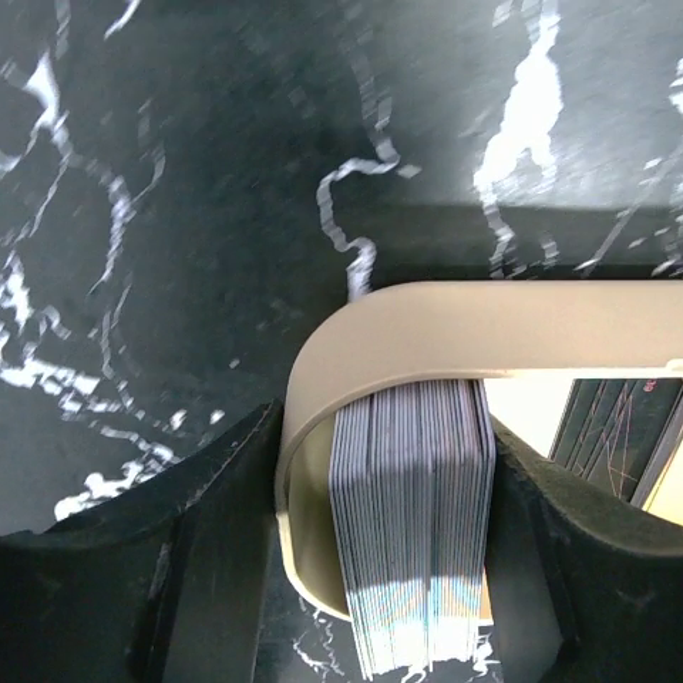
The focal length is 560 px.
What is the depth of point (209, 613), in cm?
8.7
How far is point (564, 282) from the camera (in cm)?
13.4
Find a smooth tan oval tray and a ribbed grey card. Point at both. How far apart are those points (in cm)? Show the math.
Smooth tan oval tray: pixel (421, 330), depth ≈ 12.0 cm
Ribbed grey card: pixel (413, 444), depth ≈ 11.0 cm
Gap in the image plane ≈ 2.3 cm
Depth gap = 12.0 − 11.0 = 1.0 cm
Distance = √(gap in the image plane² + depth gap²) = √(2.3² + 1.0²) = 2.5 cm
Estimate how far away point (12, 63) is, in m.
0.110
